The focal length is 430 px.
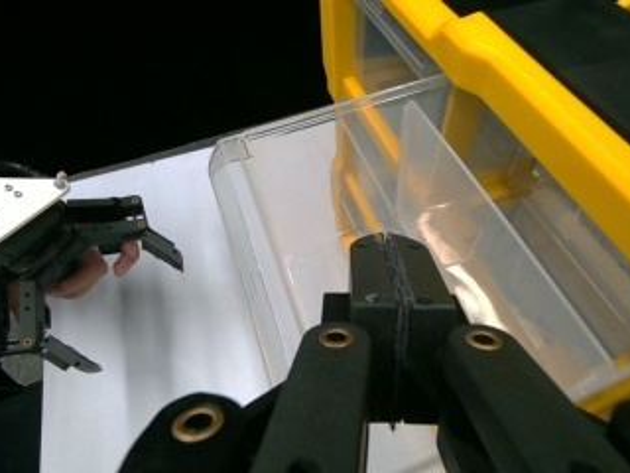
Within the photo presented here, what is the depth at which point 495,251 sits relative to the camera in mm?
136

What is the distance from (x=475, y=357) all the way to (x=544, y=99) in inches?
3.57

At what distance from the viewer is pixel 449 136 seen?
186 millimetres

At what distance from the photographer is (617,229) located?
10.6cm

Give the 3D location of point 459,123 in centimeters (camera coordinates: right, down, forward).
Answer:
(6.3, -4.9, 18.2)

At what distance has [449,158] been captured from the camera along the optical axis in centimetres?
14.3

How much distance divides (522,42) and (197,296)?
39.3cm

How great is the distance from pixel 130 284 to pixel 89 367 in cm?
16.9

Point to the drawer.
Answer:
(319,237)

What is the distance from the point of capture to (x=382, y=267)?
9.7 centimetres

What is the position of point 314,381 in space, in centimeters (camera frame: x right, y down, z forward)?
(0.0, 2.1, 6.2)

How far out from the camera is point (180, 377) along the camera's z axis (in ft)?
1.34

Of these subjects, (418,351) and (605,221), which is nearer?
(418,351)

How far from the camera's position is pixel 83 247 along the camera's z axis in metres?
0.34

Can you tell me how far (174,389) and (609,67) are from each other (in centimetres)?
40.4

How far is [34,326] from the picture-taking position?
11.96 inches

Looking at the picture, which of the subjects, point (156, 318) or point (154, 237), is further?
point (156, 318)

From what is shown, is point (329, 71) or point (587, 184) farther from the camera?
point (329, 71)
